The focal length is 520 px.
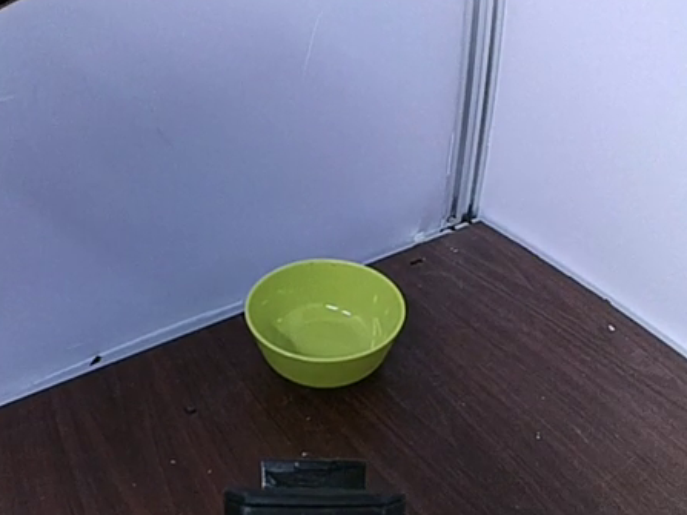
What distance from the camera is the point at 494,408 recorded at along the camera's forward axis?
1.170 feet

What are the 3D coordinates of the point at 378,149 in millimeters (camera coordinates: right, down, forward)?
(37, -111, 530)

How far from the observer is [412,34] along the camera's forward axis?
1.593ft

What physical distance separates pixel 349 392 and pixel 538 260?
26.8cm

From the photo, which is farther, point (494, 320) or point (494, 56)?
point (494, 56)

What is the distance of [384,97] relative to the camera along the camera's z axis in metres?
0.503

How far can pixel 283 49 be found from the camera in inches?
16.42

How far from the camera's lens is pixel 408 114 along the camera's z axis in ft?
1.738

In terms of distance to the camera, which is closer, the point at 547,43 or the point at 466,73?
the point at 547,43

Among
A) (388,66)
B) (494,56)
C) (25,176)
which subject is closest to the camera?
(25,176)

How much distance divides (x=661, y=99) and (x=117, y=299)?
1.697 feet

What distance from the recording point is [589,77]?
0.449 m

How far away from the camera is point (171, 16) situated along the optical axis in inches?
13.69

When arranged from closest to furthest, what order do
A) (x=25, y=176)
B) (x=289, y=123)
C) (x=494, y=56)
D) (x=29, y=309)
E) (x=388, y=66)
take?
(x=25, y=176) → (x=29, y=309) → (x=289, y=123) → (x=388, y=66) → (x=494, y=56)

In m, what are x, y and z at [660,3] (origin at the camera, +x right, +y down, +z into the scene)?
(0.278, -0.224, 0.363)

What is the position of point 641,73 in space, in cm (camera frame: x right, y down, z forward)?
(27.1, -16.9, 40.3)

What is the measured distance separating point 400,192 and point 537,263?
168 mm

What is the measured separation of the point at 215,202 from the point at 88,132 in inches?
5.21

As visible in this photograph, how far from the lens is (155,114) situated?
0.379 meters

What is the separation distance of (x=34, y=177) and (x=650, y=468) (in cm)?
49.7

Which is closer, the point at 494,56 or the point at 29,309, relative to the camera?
the point at 29,309

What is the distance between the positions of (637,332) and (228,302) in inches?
15.52

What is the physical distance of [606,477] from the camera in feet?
0.996
